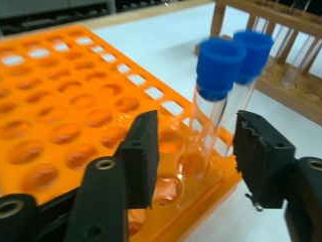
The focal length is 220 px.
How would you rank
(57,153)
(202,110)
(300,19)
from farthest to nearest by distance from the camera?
1. (300,19)
2. (57,153)
3. (202,110)

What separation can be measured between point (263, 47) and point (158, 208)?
84 millimetres

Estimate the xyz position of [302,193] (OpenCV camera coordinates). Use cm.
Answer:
(4.0, 2.0, 5.9)

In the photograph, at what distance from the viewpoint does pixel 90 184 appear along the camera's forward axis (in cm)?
6.2

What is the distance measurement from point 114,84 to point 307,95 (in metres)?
0.207

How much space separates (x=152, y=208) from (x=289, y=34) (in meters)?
0.231

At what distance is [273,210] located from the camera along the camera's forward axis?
0.502 ft

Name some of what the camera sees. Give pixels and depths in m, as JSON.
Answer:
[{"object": "orange rack", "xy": [56, 112], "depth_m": 0.155}, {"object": "blue-capped tube", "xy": [211, 101], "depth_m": 0.084}]

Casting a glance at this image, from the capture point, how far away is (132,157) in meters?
0.073

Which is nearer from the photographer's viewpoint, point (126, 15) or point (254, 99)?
point (254, 99)

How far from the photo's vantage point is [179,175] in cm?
11.8

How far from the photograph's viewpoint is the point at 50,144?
133 millimetres

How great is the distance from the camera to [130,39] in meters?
0.347

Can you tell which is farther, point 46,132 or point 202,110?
point 46,132

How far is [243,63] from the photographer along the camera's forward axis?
85 mm

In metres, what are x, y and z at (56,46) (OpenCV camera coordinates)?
(-0.104, -0.074, 0.225)

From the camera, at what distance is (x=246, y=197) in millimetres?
159

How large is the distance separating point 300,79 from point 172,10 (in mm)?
357
